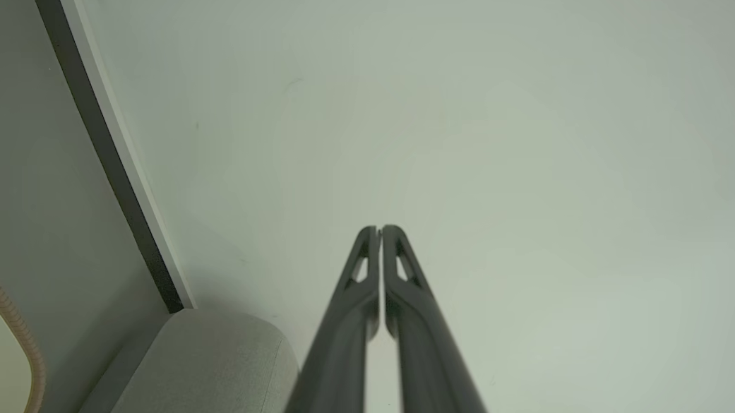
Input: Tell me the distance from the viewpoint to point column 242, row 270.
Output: 781 mm
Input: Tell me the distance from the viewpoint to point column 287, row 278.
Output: 791 mm
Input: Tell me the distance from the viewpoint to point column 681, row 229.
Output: 682 mm
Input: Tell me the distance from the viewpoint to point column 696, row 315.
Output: 817 mm
